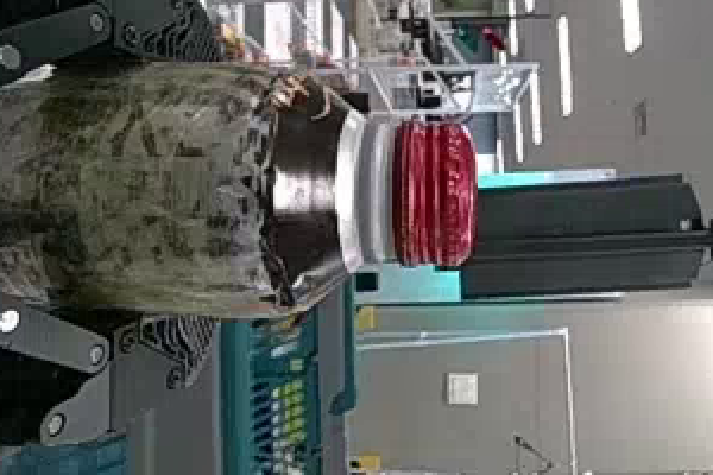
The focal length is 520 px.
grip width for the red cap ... 2 cm
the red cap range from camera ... 14 cm
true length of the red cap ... 4 cm
